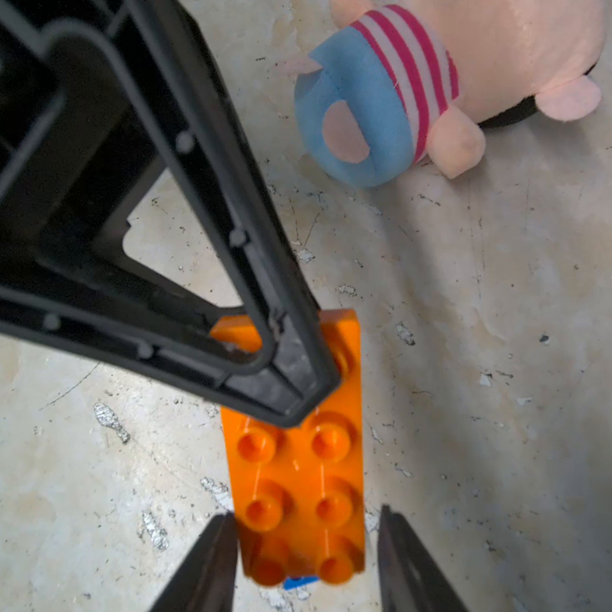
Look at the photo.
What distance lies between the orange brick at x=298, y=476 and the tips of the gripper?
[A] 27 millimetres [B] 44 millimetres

A

